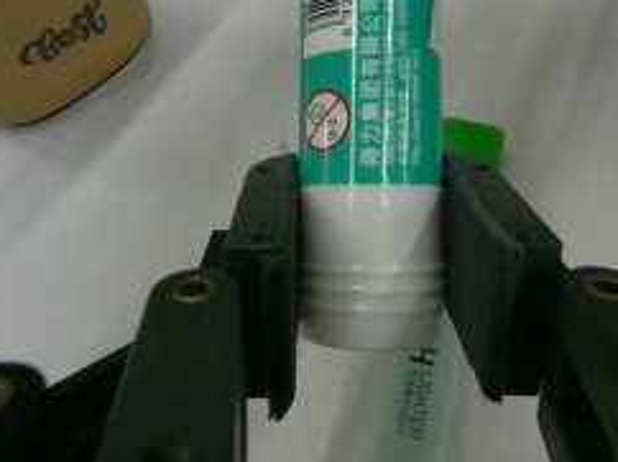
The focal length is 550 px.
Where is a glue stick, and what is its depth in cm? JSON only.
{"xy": [369, 82], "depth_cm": 7.6}
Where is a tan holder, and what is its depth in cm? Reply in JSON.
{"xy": [21, 11], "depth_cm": 17.3}
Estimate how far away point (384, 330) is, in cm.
7.5
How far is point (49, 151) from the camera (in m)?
0.204
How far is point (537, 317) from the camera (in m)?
0.065
